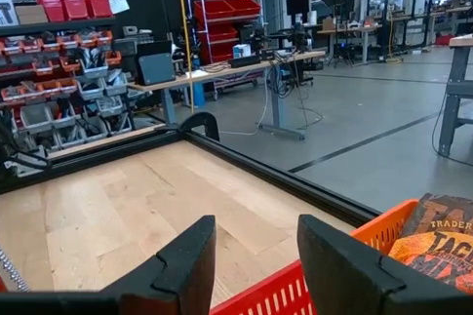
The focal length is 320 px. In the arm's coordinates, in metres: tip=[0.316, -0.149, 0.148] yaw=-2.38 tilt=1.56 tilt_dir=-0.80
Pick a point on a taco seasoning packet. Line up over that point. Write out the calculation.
Taco seasoning packet: pixel (467, 235)
Spot straight below the gripper: below the image
Offset right in the image: about 0.162 m
Offset up in the image: about 0.109 m
Image right, in the arm's axes = (cos(yaw), sin(yaw)) = (cos(-2.38), sin(-2.38)) = (-0.724, -0.690)
Image up, in the arm's axes = (-sin(yaw), cos(yaw)) = (0.690, -0.724)
Move = offset right * image right + offset up * image up = 0.162 * (-0.724, -0.690) + 0.109 * (0.690, -0.724) = (-0.042, -0.191) m
Target = tip + move = (0.316, -0.149) + (-0.042, -0.191) = (0.274, -0.340) m
Length of the move = sqrt((-0.042)^2 + (-0.191)^2) = 0.196 m
Lined up before moving (within 0.02 m)? 0.196 >= 0.02, so no
